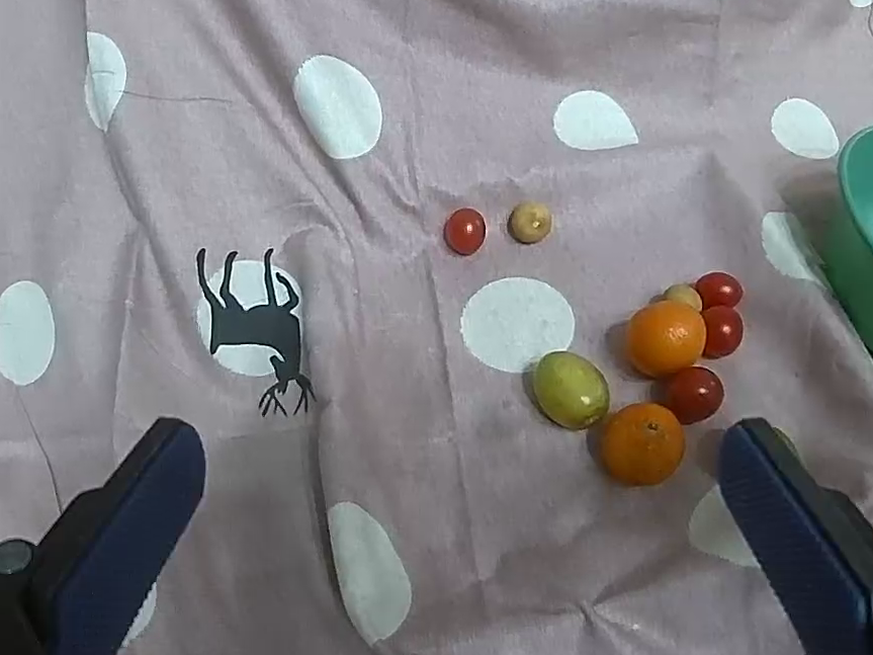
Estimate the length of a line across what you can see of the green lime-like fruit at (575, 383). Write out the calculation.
Actual size ≈ 3.6 cm
Endpoints: (545, 415), (594, 365)
Size in the image = sqrt((594 - 545)^2 + (415 - 365)^2) = 70 px
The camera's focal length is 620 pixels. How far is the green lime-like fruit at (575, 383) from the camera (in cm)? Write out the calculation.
Distance = focal length * actual size / size in the image = 620 * 3.6 / 70 = 31.9 cm
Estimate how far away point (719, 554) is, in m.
0.231
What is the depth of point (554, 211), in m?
0.425
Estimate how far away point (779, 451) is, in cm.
9.2
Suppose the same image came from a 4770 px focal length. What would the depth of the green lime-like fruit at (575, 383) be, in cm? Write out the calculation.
Distance = focal length * actual size / size in the image = 4770 * 3.6 / 70 = 245.3 cm
